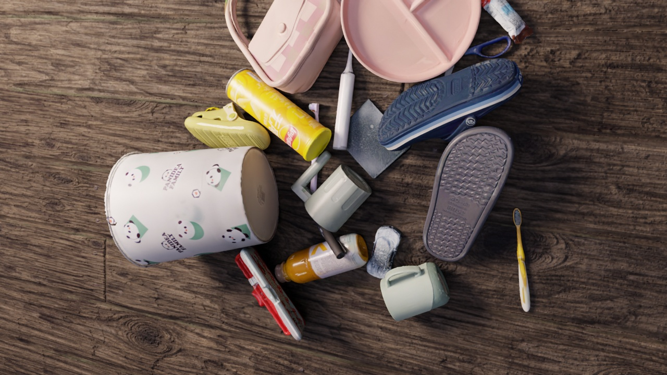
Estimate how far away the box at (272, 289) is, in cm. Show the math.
Opposite edges: (239, 252), (301, 339)
Actual size parallel to the image plane ≈ 21.3 cm
Apparent size = √((301 − 239)² + (339 − 252)²) = 107 px
Focal length ≈ 480 px
Depth = focal length × actual size ÷ apparent size = 480 × 21.3 ÷ 107 = 95.6 cm
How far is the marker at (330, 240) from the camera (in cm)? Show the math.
Opposite edges: (319, 225), (341, 258)
Actual size parallel to the image plane ≈ 7.6 cm
Apparent size = √((341 − 319)² + (258 − 225)²) = 40 px
Depth = focal length × actual size ÷ apparent size = 480 × 7.6 ÷ 40 = 91.2 cm
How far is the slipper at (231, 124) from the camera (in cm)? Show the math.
Opposite edges: (184, 126), (266, 130)
Actual size parallel to the image plane ≈ 16.3 cm
Apparent size = √((266 − 184)² + (130 − 126)²) = 82 px
Depth = focal length × actual size ÷ apparent size = 480 × 16.3 ÷ 82 = 95.4 cm
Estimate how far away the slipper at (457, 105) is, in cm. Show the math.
Opposite edges: (377, 132), (522, 81)
Actual size parallel to the image plane ≈ 26.2 cm
Apparent size = √((522 − 377)² + (132 − 81)²) = 154 px
Depth = focal length × actual size ÷ apparent size = 480 × 26.2 ÷ 154 = 81.7 cm
